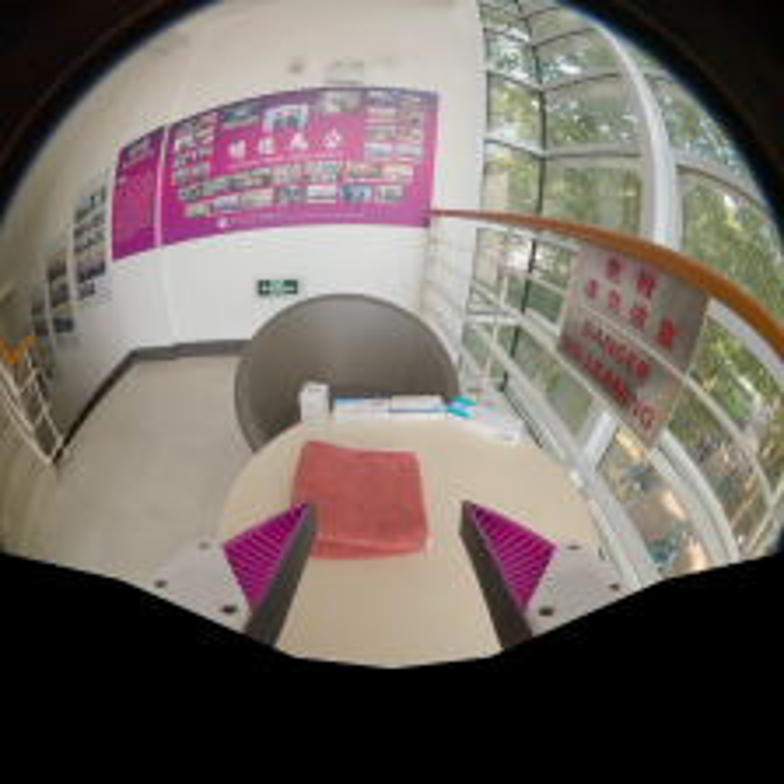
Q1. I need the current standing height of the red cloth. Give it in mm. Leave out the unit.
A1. 48

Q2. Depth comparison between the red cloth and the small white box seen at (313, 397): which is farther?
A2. small white box

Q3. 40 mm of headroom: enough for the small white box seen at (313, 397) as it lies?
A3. No

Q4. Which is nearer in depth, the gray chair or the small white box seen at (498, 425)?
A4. small white box

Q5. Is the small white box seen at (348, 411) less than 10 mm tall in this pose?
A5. No

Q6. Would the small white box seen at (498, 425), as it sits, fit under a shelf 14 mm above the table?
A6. No

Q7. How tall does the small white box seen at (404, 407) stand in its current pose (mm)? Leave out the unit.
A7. 25

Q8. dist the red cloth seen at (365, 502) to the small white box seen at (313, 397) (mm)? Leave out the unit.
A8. 229

